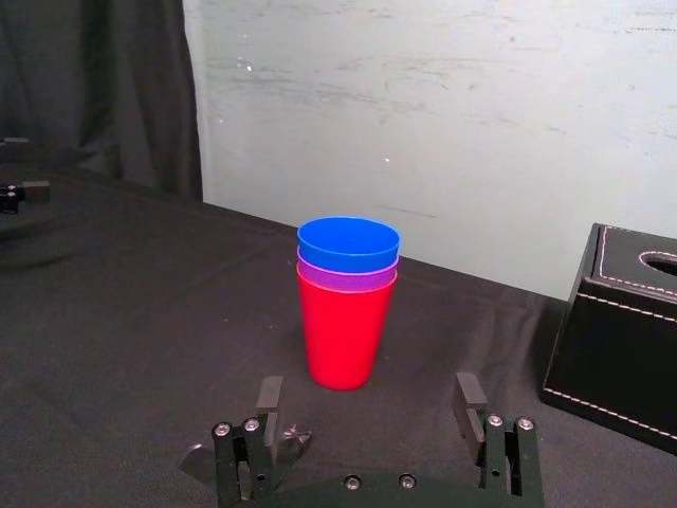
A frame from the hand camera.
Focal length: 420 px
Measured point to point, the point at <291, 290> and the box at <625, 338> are 26.7 cm apart.
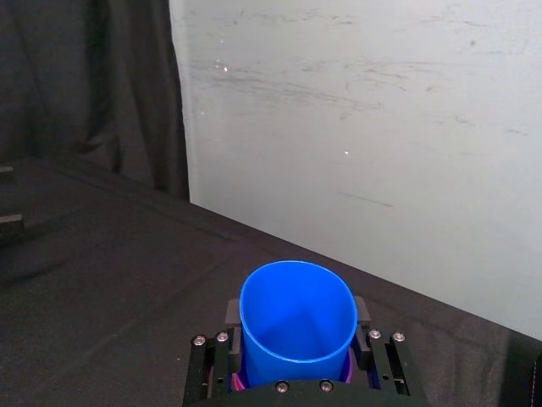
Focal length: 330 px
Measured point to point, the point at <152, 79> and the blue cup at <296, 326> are 77.8 cm apart.
